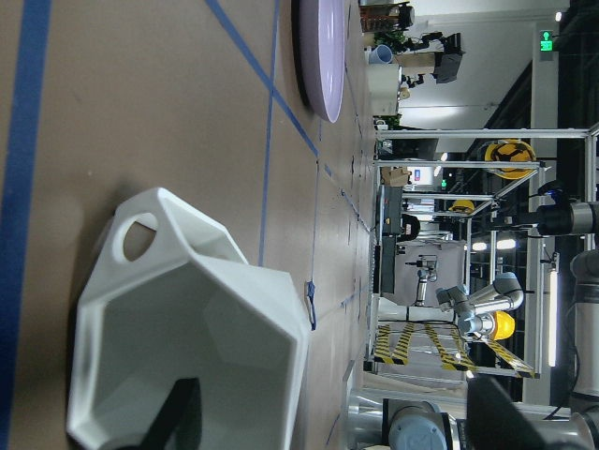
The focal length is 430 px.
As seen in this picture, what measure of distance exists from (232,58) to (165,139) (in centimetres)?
10.4

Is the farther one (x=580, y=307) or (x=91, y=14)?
(x=580, y=307)

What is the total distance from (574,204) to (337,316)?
23.97 inches

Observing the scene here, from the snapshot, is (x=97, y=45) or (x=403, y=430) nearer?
(x=97, y=45)

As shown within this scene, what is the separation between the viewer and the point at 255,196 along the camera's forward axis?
1.103ft

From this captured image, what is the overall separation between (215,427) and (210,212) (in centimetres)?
13.9

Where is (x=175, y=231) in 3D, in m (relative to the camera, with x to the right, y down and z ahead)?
(-0.044, 0.002, 0.148)

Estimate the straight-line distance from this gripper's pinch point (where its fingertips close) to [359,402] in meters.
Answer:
1.043

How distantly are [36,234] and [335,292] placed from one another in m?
0.741

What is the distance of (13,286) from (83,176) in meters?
0.044

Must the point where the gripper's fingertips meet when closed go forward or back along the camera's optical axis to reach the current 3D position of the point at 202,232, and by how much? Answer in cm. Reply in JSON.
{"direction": "forward", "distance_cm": 4.9}

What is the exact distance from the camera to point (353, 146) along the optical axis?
1.062 metres

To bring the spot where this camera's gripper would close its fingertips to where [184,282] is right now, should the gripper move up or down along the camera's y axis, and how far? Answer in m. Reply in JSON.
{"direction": "up", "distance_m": 0.039}

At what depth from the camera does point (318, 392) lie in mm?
682

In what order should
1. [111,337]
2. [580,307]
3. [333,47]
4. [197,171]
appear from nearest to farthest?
[111,337], [197,171], [333,47], [580,307]

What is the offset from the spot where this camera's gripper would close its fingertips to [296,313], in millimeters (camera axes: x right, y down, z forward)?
(-15, -25, 2)

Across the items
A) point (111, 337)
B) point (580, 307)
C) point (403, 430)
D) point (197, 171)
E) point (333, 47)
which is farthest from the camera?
point (580, 307)

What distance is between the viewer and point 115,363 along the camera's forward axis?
151 mm

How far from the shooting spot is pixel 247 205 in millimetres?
320

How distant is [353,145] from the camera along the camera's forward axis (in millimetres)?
1061

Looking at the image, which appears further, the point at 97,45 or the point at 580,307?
the point at 580,307

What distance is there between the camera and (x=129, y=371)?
0.152 metres

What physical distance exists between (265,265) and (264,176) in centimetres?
7.5

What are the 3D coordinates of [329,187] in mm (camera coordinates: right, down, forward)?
(44, -61, 720)

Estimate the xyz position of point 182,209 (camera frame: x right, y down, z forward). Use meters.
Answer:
(-0.050, -0.006, 0.181)

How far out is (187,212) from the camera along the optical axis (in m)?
0.185

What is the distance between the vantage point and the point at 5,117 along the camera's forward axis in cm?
11.9
